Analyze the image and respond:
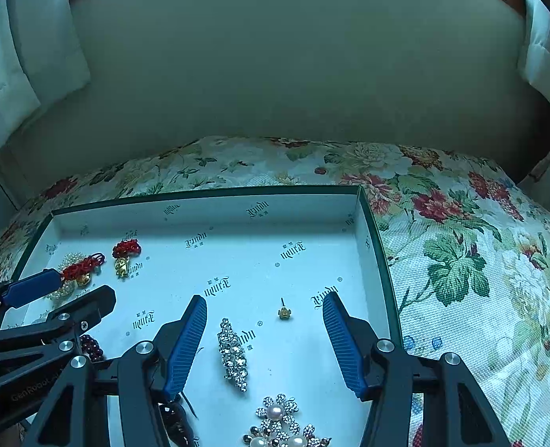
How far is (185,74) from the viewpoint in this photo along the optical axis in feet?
0.990

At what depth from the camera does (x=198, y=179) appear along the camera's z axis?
0.831 feet

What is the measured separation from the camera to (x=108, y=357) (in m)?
0.120

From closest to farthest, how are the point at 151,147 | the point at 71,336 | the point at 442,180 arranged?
1. the point at 71,336
2. the point at 442,180
3. the point at 151,147

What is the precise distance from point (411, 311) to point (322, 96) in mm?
322

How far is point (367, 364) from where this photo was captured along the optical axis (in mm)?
68

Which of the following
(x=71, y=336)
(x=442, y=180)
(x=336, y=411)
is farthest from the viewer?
(x=442, y=180)

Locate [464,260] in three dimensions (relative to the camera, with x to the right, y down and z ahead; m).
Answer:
(0.159, 0.028, 0.155)

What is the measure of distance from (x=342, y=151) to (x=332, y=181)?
68mm

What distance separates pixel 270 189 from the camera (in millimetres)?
175

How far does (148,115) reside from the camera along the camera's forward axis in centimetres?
34.0

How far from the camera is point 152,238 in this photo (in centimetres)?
19.4

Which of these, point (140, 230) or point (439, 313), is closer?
point (439, 313)

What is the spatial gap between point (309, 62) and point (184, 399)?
1.316 ft

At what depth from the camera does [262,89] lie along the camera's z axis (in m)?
0.327

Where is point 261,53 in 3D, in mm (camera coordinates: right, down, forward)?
(-16, -247, 287)

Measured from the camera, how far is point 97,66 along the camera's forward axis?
26.2 cm

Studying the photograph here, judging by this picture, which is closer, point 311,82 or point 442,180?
point 442,180

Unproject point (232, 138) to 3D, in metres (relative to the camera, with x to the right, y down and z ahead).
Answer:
(-0.058, -0.118, 0.318)

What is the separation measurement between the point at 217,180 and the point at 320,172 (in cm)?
11.2

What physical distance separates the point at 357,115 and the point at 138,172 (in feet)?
1.139

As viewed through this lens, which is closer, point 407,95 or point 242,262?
point 242,262

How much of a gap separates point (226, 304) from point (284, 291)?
39mm
